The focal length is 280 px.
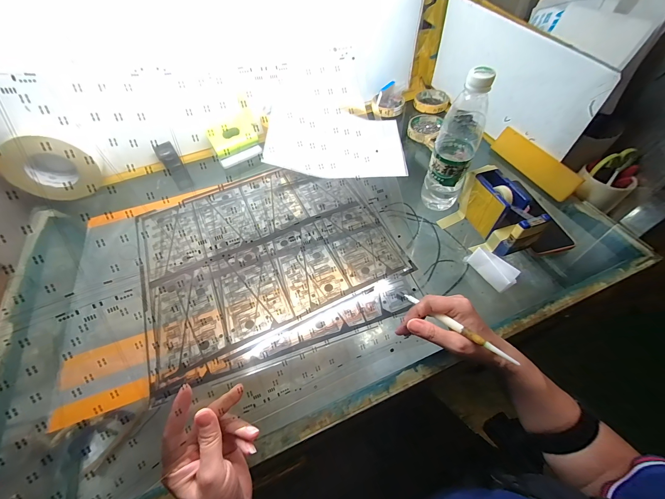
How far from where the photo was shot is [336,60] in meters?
0.30

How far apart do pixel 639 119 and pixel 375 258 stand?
594mm

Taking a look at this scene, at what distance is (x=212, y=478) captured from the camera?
254 mm

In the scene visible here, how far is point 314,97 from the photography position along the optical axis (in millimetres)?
296

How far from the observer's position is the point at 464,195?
49.3 cm

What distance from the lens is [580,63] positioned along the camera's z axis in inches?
17.36

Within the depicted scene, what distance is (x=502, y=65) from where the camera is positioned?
0.57 metres

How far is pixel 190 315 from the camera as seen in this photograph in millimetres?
427

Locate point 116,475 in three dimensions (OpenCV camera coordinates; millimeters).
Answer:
(-369, 385, 479)

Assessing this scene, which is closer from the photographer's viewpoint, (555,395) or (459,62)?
(555,395)

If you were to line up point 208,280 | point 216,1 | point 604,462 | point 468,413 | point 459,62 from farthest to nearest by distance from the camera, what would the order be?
point 468,413 > point 459,62 > point 216,1 > point 208,280 > point 604,462

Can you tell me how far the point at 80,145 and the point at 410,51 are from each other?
77.8cm

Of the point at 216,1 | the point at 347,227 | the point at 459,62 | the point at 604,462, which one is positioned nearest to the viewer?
the point at 604,462

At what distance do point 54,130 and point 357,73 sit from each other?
0.65 m

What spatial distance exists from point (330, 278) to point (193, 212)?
318mm

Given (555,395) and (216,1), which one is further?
(216,1)

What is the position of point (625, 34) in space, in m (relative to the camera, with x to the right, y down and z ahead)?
(0.467, -0.343, 0.448)

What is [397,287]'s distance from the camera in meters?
0.43

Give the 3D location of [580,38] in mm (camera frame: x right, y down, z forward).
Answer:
(459, -390, 519)

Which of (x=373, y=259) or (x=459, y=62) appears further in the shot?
(x=459, y=62)

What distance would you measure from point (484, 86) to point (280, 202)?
377 millimetres

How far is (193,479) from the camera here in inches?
10.40

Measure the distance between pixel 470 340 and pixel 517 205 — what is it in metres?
0.24
